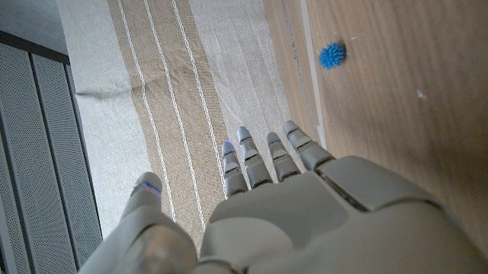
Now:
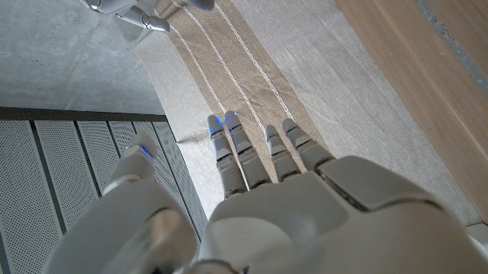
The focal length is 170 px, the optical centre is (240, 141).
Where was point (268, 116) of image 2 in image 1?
[183, 96]
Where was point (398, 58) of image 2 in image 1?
[287, 77]
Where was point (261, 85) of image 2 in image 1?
[184, 62]
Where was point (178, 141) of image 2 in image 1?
[77, 92]
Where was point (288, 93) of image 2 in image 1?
[207, 79]
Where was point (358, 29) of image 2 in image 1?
[274, 43]
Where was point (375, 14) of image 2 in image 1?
[277, 30]
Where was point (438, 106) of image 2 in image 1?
[300, 124]
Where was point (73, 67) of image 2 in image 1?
out of view
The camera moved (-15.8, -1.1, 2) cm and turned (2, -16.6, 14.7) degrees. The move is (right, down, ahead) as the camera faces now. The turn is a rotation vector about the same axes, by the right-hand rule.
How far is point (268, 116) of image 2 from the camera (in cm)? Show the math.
Same point in image 1: (183, 96)
Lens distortion: small
Corrected for the turn = (183, 96) rotated by (-2, 16.6, -14.7) degrees = (226, 114)
Disparity in x = 226 - 268 = -42 px
Pixels from centre = 226 - 240 = -14 px
Depth = (focal length × move right - pixels from centre × move ahead) / disparity = (170 × (-15.8) - (-14) × 2) / (-42) = (-2686 - (-28)) / (-42) = -2658 / (-42) = 63.3 cm
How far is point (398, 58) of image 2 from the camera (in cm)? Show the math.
Same point in image 1: (287, 77)
Lens distortion: small, but non-square pixels can throw off triangulation
Estimated depth ≈ 39.5 cm
